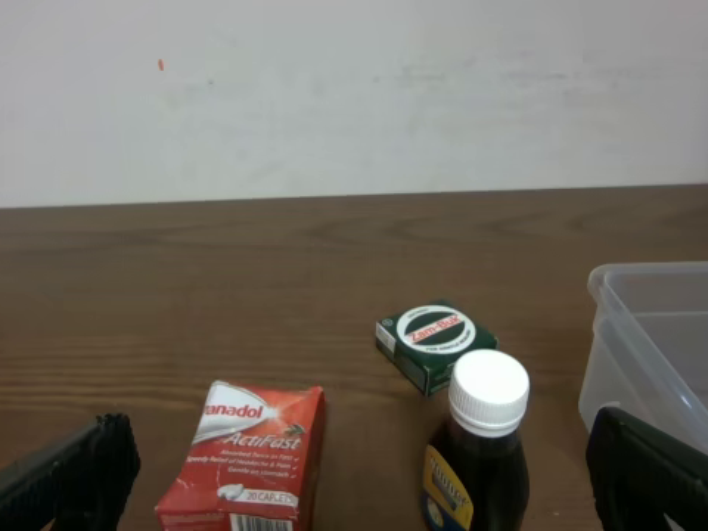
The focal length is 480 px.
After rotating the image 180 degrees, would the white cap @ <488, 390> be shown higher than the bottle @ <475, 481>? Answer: no
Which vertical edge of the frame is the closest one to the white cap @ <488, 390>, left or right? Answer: right
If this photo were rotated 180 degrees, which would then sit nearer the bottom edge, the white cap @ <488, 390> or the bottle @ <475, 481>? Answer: the white cap
